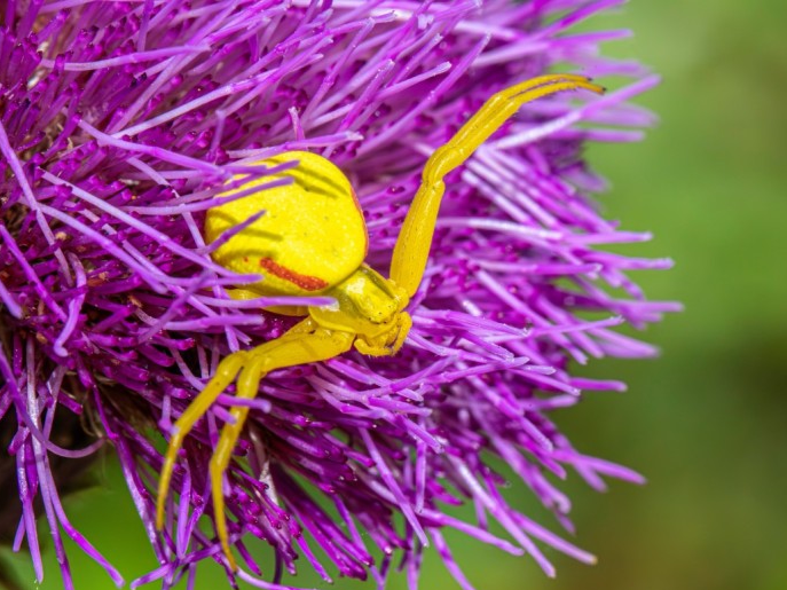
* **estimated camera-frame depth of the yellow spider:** 0.060 m
